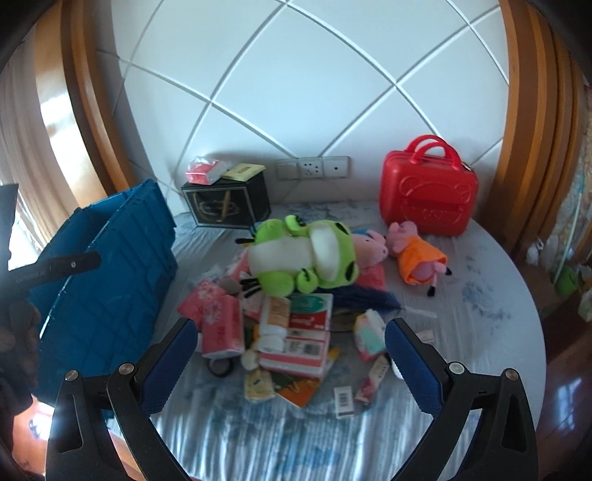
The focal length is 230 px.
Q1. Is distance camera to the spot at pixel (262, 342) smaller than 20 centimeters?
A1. No.

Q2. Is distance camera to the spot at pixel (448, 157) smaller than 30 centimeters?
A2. No.

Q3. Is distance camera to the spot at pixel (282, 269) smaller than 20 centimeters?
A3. No.

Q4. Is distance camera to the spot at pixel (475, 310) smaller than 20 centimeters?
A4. No.

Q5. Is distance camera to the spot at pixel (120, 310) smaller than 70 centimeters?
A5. Yes.

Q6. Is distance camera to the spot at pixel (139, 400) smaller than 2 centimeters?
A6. No.

